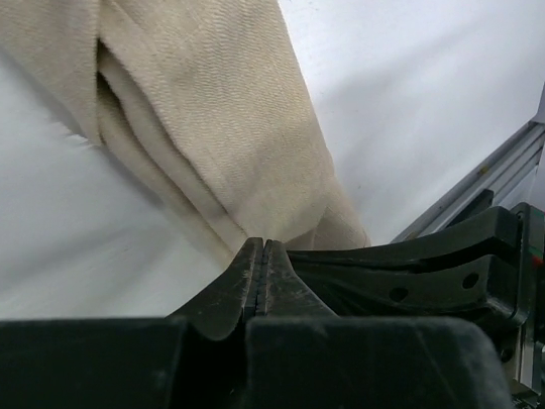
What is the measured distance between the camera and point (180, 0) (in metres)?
0.130

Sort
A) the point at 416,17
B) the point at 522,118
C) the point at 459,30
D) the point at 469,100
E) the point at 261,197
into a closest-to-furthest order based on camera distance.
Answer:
1. the point at 261,197
2. the point at 416,17
3. the point at 459,30
4. the point at 469,100
5. the point at 522,118

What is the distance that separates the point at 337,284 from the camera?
18.7 cm

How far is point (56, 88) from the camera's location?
12.2cm

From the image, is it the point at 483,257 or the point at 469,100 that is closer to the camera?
the point at 483,257

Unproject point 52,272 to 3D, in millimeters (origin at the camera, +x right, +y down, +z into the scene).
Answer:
(-83, 26, 150)

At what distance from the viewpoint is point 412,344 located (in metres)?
0.032

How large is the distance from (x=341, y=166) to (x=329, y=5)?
97 mm

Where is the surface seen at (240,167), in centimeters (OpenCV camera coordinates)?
(-1.4, -1.6, 17.2)

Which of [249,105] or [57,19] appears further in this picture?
[249,105]

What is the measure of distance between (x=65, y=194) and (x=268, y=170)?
87 millimetres

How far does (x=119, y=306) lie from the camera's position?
17.5 centimetres

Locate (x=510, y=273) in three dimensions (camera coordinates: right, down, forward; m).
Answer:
(0.085, 0.025, 0.139)

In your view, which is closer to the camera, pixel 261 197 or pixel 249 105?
pixel 249 105

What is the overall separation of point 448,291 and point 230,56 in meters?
0.122

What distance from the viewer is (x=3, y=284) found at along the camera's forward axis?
0.139m

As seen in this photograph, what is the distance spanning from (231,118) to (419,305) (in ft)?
0.346

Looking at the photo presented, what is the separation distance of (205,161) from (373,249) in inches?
3.67

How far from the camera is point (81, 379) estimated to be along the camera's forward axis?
3.1cm

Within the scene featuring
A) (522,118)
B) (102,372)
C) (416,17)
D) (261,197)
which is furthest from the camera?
(522,118)

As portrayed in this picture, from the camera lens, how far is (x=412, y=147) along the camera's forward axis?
31.8 cm

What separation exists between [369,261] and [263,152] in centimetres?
7.1

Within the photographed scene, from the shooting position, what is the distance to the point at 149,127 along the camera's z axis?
0.462 ft
